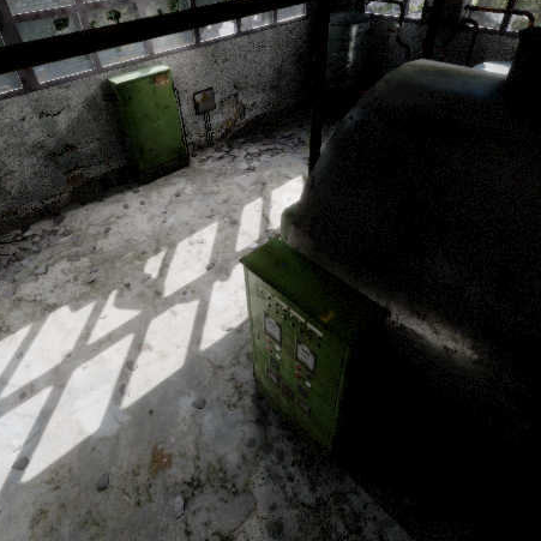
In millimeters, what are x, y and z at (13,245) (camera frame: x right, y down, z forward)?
(-5230, -535, 7539)

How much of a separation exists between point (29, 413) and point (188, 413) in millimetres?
2190

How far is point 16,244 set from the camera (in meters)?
7.61

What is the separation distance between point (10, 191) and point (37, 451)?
541cm

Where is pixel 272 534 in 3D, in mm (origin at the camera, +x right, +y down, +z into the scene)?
(7, 2735, 4327)

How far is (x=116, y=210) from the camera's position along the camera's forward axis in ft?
28.0

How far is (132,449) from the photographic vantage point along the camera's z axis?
4955 mm

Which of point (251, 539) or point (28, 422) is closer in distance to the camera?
point (251, 539)

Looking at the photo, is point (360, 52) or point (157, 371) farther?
point (360, 52)

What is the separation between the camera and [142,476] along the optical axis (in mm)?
4739

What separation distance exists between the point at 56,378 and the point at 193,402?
6.91 ft

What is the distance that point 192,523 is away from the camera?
14.5 feet

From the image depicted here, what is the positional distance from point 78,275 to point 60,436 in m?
3.03

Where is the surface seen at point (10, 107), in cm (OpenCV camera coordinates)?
(-501, -314, 686)

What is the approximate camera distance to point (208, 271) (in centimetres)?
712

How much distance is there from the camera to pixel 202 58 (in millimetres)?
9073

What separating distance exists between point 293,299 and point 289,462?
2.50m

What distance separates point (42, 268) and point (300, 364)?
5841mm

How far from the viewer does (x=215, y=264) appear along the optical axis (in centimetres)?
725

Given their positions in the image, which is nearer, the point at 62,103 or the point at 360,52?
the point at 62,103

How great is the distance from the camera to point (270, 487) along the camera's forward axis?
4663mm

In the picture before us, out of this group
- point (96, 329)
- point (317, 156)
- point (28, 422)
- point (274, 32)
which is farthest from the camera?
point (274, 32)

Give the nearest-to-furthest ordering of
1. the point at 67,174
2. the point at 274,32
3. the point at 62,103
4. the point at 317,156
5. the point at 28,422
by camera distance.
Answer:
the point at 317,156 → the point at 28,422 → the point at 62,103 → the point at 67,174 → the point at 274,32
